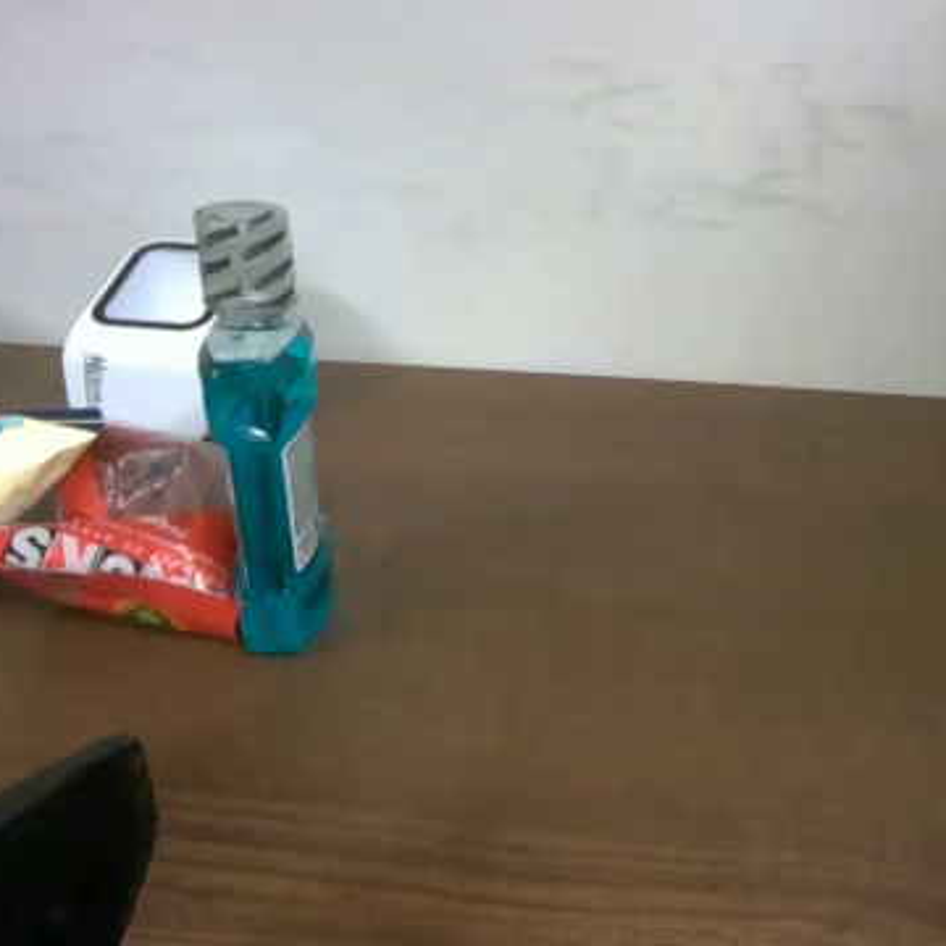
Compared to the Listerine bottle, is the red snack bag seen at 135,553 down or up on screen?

down

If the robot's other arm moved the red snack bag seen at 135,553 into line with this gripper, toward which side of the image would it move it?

right

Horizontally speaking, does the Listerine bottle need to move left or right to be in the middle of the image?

right

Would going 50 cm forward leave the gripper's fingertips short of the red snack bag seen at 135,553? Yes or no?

no

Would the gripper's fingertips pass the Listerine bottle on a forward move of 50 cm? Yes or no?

yes

